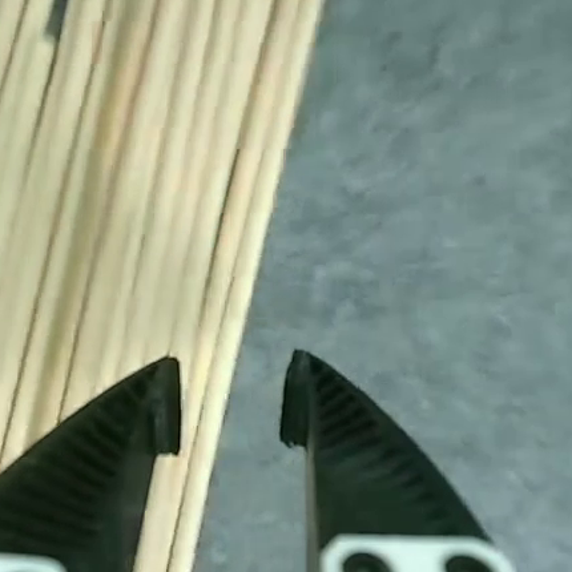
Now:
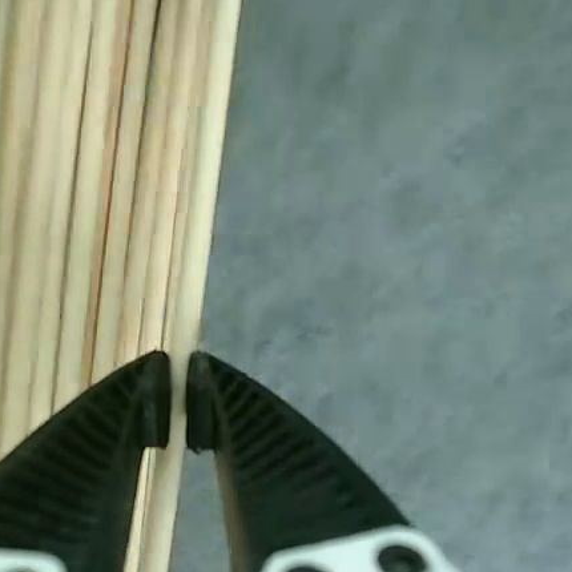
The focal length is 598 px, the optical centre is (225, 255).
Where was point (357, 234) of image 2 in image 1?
[429, 219]
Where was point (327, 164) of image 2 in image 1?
[408, 146]
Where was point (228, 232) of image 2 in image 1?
[303, 206]
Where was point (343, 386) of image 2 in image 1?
[401, 366]
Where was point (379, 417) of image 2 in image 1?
[432, 398]
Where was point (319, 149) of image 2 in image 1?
[402, 131]
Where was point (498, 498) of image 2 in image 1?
[536, 484]
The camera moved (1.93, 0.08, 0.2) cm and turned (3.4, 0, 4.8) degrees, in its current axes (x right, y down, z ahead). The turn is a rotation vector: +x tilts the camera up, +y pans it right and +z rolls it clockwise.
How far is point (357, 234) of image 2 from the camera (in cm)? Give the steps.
In image 1: (429, 219)
Lens distortion: small
Without the rotation = (429, 219) rotated by (-3.4, 0, -4.8) degrees = (426, 238)
Shift in x = 426 − 357 = 69 px
Pixels from centre = 426 − 225 = 201 px
Depth = (focal length × move right − pixels from centre × move ahead) ÷ shift = (598 × 1.93 − 201 × 0.2) ÷ 69 = (1154.14 − 40.2) ÷ 69 = 1113.94 ÷ 69 = 16.1 cm
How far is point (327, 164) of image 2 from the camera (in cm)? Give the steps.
In image 1: (408, 146)
Lens distortion: small
Without the rotation = (408, 146) rotated by (-3.4, 0, -4.8) degrees = (398, 168)
Shift in x = 398 − 327 = 71 px
Pixels from centre = 398 − 225 = 173 px
Depth = (focal length × move right − pixels from centre × move ahead) ÷ shift = (598 × 1.93 − 173 × 0.2) ÷ 71 = (1154.14 − 34.6) ÷ 71 = 1119.54 ÷ 71 = 15.8 cm
